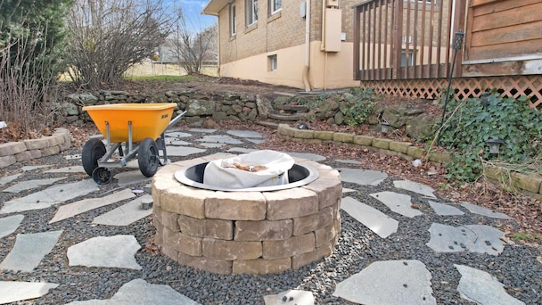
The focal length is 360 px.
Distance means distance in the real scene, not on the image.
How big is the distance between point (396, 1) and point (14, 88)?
521 centimetres

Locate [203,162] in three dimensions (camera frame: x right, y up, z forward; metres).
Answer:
(-0.50, -0.08, 2.70)

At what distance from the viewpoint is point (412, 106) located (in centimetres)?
474

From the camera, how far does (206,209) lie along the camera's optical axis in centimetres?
187

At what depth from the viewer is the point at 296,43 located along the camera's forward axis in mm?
8311

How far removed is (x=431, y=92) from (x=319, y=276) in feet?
12.4

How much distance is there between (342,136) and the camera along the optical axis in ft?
16.0

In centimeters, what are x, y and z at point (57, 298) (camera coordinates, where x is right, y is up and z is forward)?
(-100, -69, 170)

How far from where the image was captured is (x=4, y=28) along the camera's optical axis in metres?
4.74

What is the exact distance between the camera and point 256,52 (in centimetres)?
1093

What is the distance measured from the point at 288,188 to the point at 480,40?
356 centimetres

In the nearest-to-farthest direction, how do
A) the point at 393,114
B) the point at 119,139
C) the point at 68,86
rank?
the point at 119,139 < the point at 393,114 < the point at 68,86

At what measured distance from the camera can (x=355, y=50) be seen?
20.5 feet

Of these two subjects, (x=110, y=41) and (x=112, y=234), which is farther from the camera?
(x=110, y=41)

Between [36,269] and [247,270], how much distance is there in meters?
1.14

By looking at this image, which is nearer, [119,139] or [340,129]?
[119,139]

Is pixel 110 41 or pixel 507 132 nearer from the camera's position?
pixel 507 132

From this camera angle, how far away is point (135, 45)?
24.4 feet

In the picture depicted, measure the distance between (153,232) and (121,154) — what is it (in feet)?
6.08

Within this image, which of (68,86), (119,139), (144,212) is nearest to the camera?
(144,212)

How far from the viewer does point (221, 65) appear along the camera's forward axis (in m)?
14.8

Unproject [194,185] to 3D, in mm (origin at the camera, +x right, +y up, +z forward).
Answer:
(-437, -191, 2077)

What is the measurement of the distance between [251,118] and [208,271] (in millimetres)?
5158
